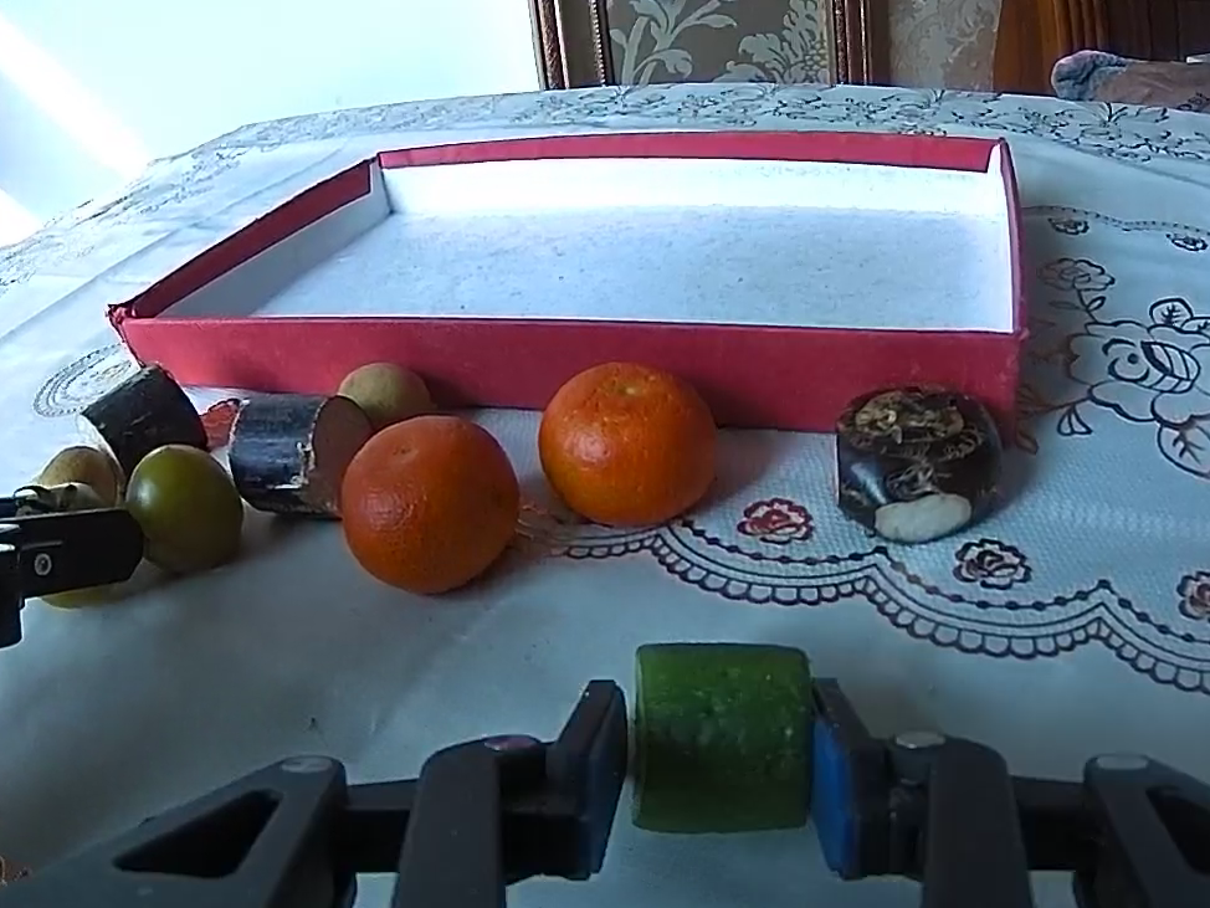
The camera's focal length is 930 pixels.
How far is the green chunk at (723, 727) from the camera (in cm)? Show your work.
Physical span: about 2.8 cm
Opposite edges: (723, 645), (723, 831)
Span in the image = 831 - 645 = 186 px
Distance from the camera = focal length * physical span / span in the image = 930 * 2.8 / 186 = 14.0 cm
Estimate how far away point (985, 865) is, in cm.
7.0
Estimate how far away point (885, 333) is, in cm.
22.7
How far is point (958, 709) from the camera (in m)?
0.171
